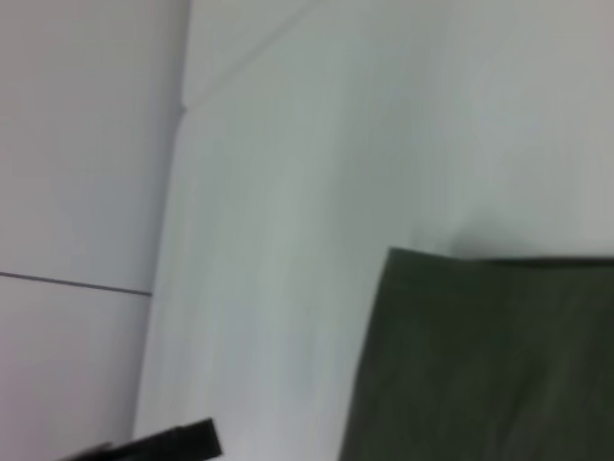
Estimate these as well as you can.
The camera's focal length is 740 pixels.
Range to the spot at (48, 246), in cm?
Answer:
77.2
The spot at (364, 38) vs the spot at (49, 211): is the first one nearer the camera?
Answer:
Yes
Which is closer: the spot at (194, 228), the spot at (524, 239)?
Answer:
spot at (524, 239)
